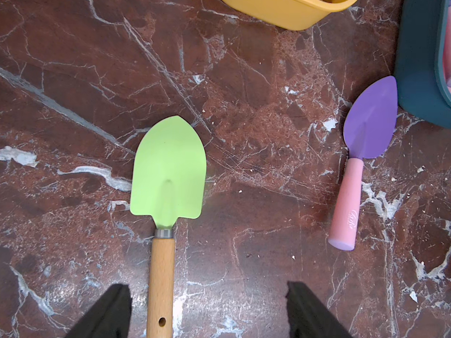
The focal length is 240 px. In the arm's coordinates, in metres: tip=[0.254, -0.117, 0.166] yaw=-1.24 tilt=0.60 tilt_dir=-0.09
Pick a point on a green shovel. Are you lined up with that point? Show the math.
Green shovel: at (167, 175)
Spot straight below the gripper: (166, 224)
Gap right in the image ≈ 0.002 m
Gap up in the image ≈ 0.045 m
Image right, in the arm's axes = (cos(yaw), sin(yaw)) = (cos(-1.24), sin(-1.24)) = (0.325, -0.946)
Image up, in the arm's axes = (-sin(yaw), cos(yaw)) = (0.946, 0.325)
Move = gap right × image right + gap up × image up = 0.002 × (0.325, -0.946) + 0.045 × (0.946, 0.325) = (0.043, 0.013) m
Goal = tip + move = (0.254, -0.117) + (0.043, 0.013) = (0.297, -0.104) m
Distance to move = √(0.043² + 0.013²) = 0.045 m
Lined up (within 0.02 m)? 0.045 ≥ 0.02, so no
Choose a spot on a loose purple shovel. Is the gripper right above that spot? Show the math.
Loose purple shovel: at (370, 123)
Spot straight below the gripper: (166, 224)
Gap right in the image ≈ 0.258 m
Gap up in the image ≈ 0.108 m
Image right, in the arm's axes = (cos(yaw), sin(yaw)) = (cos(-1.24), sin(-1.24)) = (0.325, -0.946)
Image up, in the arm's axes = (-sin(yaw), cos(yaw)) = (0.946, 0.325)
Move = gap right × image right + gap up × image up = 0.258 × (0.325, -0.946) + 0.108 × (0.946, 0.325) = (0.186, -0.209) m
Goal = tip + move = (0.254, -0.117) + (0.186, -0.209) = (0.440, -0.326) m
Distance to move = √(0.186² + (-0.209)²) = 0.280 m
Lined up (within 0.02 m)? 0.280 ≥ 0.02, so no
